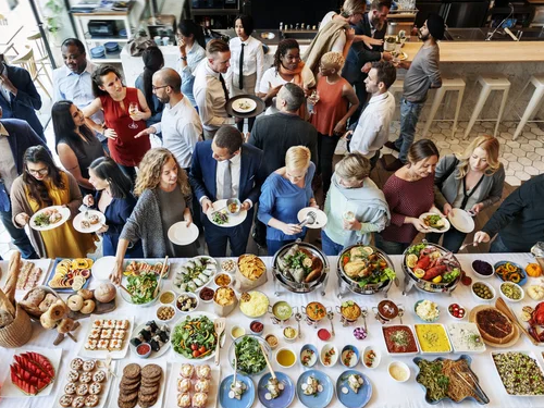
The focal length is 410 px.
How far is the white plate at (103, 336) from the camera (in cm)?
251.8
